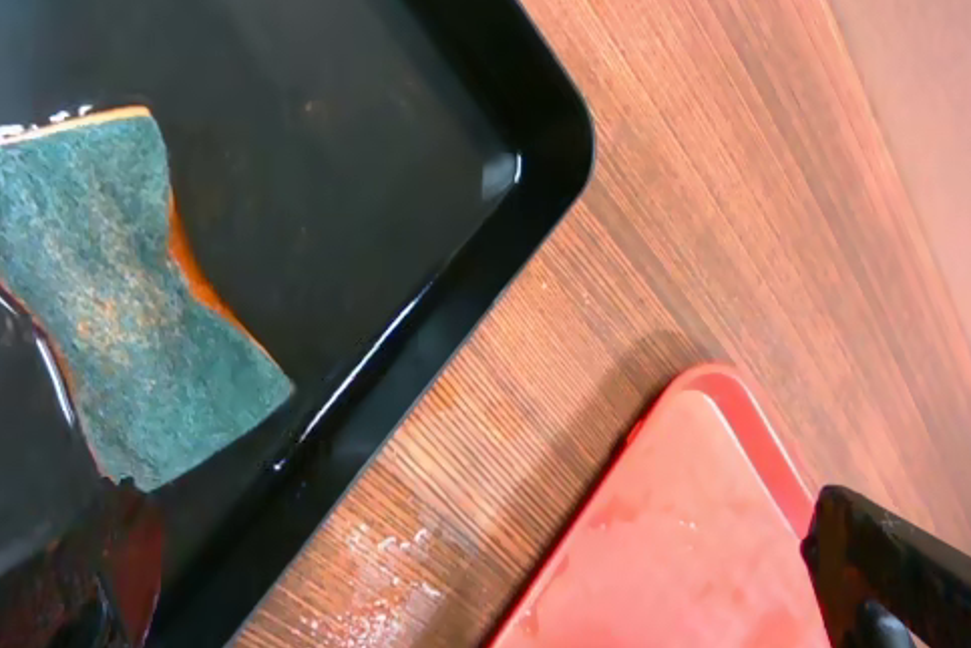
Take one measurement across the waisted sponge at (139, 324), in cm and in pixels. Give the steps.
Actual span ~ 8.9 cm
Edge pixels: (14, 131), (220, 449)
Span in pixels = sqrt((220 - 14)**2 + (449 - 131)**2) = 379 px
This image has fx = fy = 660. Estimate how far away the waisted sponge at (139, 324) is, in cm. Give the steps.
Distance = focal length * actual span / span in pixels = 660 * 8.9 / 379 = 15.5 cm
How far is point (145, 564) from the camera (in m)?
0.092
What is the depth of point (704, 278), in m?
0.333
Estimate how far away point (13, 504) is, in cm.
16.9
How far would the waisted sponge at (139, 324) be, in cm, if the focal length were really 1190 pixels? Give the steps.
Distance = focal length * actual span / span in pixels = 1190 * 8.9 / 379 = 27.9 cm
